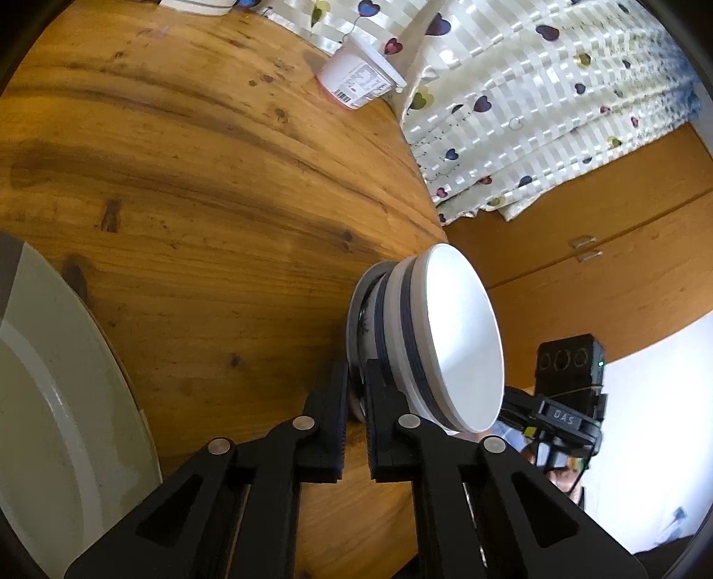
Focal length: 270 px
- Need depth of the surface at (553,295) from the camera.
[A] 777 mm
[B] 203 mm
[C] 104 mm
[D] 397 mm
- [A] 777 mm
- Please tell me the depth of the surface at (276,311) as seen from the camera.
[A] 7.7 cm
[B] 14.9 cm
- [B] 14.9 cm
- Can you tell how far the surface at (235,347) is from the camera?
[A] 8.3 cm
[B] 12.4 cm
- [B] 12.4 cm
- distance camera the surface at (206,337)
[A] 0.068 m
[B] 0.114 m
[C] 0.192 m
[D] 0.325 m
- [B] 0.114 m
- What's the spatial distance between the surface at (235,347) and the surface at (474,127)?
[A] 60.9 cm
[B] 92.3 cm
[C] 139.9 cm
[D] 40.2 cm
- [B] 92.3 cm
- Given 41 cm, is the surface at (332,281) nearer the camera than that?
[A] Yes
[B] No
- [A] Yes
